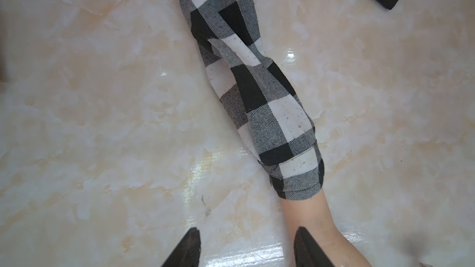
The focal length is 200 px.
**Find the offset of the plaid cuff at 253,89 from the fingertip point, expressed in the gripper frame. A rough figure will do. Spell it out.**
right: zero centimetres; up: four centimetres; forward: ten centimetres

